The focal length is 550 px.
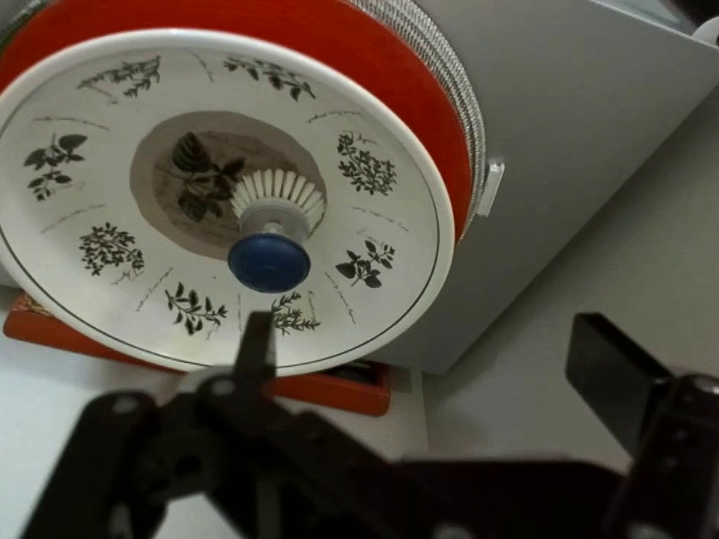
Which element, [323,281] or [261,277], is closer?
[261,277]

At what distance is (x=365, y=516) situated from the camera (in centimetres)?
7.4

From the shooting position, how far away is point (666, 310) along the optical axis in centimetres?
45.4

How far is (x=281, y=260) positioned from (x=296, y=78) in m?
0.12

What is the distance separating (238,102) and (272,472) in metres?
0.31

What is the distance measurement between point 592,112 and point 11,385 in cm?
55.5

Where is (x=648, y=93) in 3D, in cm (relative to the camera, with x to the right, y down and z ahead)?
(19.8, -12.1, 39.4)

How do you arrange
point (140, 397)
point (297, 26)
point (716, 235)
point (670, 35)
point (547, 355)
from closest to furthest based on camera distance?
point (140, 397), point (297, 26), point (670, 35), point (716, 235), point (547, 355)

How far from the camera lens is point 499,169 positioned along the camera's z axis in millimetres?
425

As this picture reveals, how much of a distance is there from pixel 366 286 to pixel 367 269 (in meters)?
0.01

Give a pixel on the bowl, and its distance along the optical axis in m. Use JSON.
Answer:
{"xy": [21, 246], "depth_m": 0.389}

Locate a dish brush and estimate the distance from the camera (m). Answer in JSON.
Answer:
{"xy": [269, 262], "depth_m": 0.382}

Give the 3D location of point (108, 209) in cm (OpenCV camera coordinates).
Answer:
(-19.8, -4.7, 42.2)

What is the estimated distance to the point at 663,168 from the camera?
0.47 m

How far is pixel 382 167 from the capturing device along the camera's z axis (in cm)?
38.2

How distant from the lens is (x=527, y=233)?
19.27 inches

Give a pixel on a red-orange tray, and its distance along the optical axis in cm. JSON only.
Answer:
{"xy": [335, 393], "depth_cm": 61.7}

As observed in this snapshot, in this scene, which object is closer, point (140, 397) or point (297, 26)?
point (140, 397)

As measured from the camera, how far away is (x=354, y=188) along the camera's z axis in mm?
409

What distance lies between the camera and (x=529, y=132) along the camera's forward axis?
414 millimetres
